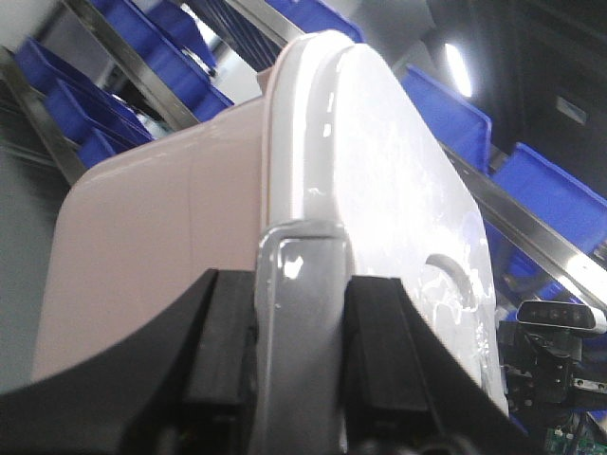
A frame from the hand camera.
Determine the distance from the grey end clasp @ <299, 275> to the large pale pinkish-white plastic bin @ <162, 238>. I need it in centimetres. Digits only.
11.8
How far into the scene is the large pale pinkish-white plastic bin @ <162, 238>, counting from the camera? I need it in centimetres. Digits only.
21.2
Please tell me the depth of the grey end clasp @ <299, 275> as seen from the camera. I need it in centimetres. Digits only.
11.1
Give me the range from the camera to the point at <309, 347>. I need it in centimetres. Digits only.
10.2
